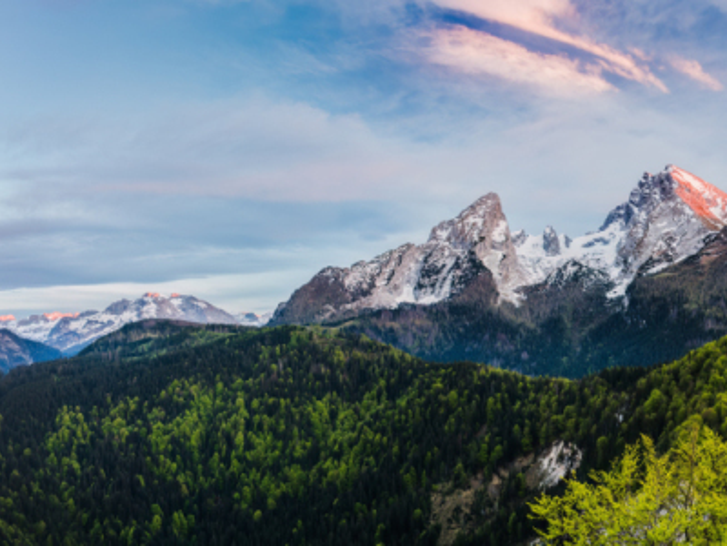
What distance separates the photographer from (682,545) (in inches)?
1260

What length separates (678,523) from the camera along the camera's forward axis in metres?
31.1

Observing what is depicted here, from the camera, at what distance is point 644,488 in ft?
110

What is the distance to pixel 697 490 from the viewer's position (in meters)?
33.1

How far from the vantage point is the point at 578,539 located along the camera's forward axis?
33190 mm

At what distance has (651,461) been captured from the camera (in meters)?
36.2
